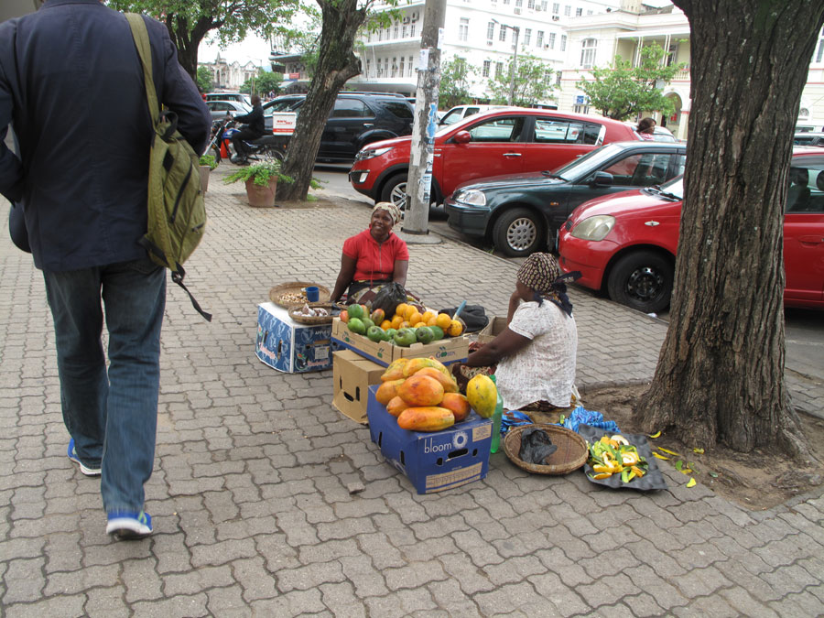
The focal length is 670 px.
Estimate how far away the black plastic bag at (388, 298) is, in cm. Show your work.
Edge pixels: (394, 282), (373, 310)
True size ≈ 22.9 cm
Apparent size = √((394 − 373)² + (310 − 282)²) = 35 px
Depth = focal length × true size / apparent size = 670 × 22.9 / 35 = 438.4 cm
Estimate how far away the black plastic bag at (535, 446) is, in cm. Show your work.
Edge pixels: (519, 447), (557, 447)
True size ≈ 20.5 cm
Apparent size = 557 − 519 = 38 px
Depth = focal length × true size / apparent size = 670 × 20.5 / 38 = 361.4 cm
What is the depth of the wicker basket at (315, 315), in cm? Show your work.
Edge pixels: (288, 311), (337, 312)
True size ≈ 33.5 cm
Apparent size = √((337 − 288)² + (312 − 311)²) = 49 px
Depth = focal length × true size / apparent size = 670 × 33.5 / 49 = 458.1 cm
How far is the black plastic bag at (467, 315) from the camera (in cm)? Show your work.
Edge pixels: (439, 313), (481, 305)
True size ≈ 35.0 cm
Apparent size = √((481 − 439)² + (313 − 305)²) = 43 px
Depth = focal length × true size / apparent size = 670 × 35.0 / 43 = 545.3 cm
